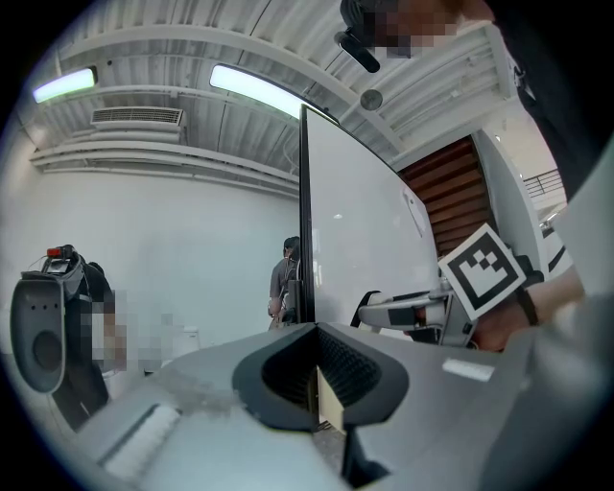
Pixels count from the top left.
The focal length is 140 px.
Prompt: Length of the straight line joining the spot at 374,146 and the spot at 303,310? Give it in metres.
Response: Looks like 2.22 metres.

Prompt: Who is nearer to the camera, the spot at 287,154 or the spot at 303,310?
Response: The nearer one is the spot at 303,310.

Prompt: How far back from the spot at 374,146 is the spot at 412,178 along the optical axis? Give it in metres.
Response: It's 0.42 metres farther away.

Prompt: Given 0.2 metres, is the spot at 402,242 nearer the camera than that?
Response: No

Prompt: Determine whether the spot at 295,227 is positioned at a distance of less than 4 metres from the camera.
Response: Yes

